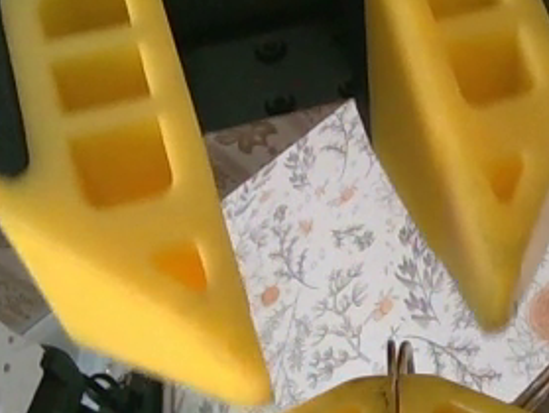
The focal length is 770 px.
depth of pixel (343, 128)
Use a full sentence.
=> From where the picture was taken, pixel (343, 128) is about 740 mm away.
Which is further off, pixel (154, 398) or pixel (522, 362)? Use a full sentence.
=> Of the two, pixel (154, 398) and pixel (522, 362), the farther is pixel (154, 398).
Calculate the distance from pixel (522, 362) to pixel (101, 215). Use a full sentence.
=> The distance from pixel (522, 362) to pixel (101, 215) is 406 mm.
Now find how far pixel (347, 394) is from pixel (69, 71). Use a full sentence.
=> Pixel (347, 394) lies at a distance from pixel (69, 71) of about 52 mm.
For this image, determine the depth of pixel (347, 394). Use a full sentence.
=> By my estimate, pixel (347, 394) is 86 mm from the camera.
